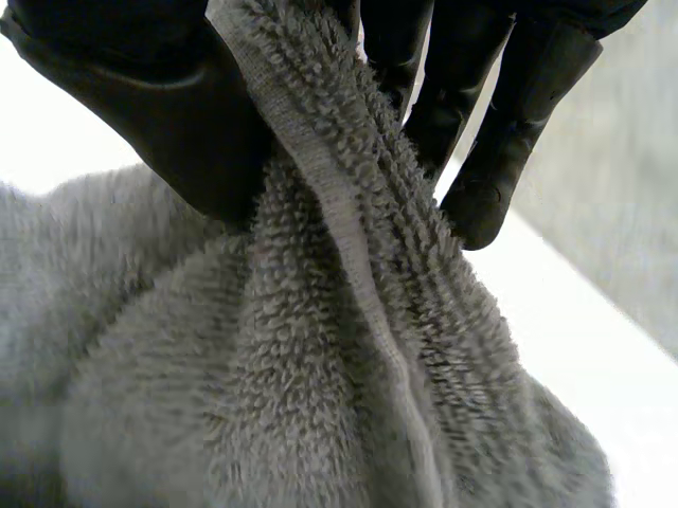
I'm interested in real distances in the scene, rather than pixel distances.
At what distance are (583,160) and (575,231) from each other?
9.8 cm

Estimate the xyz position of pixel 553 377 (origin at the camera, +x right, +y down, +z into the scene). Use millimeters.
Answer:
(219, 127, 415)

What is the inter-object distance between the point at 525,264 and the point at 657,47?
28.6 centimetres

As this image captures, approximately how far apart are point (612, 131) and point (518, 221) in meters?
0.159

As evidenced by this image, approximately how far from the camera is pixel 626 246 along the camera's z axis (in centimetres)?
55.1

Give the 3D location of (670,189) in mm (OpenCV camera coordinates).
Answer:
(411, -75, 508)

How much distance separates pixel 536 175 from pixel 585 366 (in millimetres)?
272

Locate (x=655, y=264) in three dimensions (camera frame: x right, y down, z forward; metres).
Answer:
(0.418, 0.018, 0.540)

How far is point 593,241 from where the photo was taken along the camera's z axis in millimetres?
572

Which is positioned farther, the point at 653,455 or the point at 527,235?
the point at 527,235

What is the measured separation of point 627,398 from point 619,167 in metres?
0.284

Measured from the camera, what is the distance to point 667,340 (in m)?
0.556

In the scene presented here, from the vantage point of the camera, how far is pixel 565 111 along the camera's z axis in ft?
1.789

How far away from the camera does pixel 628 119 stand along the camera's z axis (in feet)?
1.670

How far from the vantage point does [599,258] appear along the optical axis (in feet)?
1.885

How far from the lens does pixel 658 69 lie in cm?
48.0

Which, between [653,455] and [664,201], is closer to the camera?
[653,455]

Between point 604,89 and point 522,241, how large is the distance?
0.693 feet

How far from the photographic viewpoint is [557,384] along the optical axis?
408 millimetres

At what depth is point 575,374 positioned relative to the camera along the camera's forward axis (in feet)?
1.420
